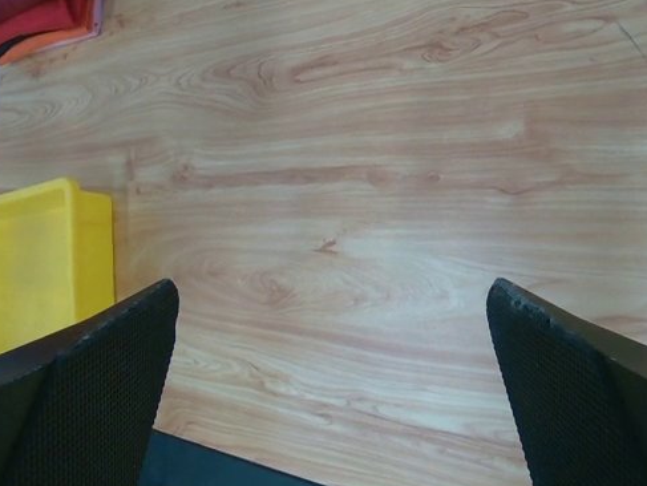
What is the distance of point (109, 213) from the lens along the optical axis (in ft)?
1.974

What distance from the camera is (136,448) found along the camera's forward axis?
12.1 cm

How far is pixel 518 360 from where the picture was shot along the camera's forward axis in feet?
0.411

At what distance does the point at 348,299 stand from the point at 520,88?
0.694 ft

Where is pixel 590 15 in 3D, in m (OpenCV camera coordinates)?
(0.180, -0.154, 0.333)

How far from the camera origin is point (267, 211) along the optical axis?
482 mm

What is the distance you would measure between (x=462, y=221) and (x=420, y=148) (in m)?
0.067

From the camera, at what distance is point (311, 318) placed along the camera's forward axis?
455 millimetres

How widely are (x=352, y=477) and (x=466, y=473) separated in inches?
3.90

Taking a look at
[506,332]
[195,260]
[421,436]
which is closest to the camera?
[506,332]

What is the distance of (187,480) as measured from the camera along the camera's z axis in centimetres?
52.9

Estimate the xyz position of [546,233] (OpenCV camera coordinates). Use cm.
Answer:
(15.4, -0.7, 34.9)

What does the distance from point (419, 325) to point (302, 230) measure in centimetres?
13.4

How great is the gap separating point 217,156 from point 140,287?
179mm

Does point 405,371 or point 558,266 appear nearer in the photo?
point 558,266

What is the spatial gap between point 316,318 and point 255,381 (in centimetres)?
9.4

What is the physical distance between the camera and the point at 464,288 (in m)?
0.381

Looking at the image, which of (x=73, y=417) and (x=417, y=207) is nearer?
(x=73, y=417)

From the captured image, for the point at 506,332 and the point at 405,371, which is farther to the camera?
the point at 405,371

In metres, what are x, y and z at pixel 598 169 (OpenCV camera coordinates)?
(0.182, -0.049, 0.332)

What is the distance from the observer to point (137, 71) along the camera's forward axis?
588 millimetres

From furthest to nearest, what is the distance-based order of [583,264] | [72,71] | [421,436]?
[72,71], [421,436], [583,264]

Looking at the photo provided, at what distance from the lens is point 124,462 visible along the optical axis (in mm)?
114
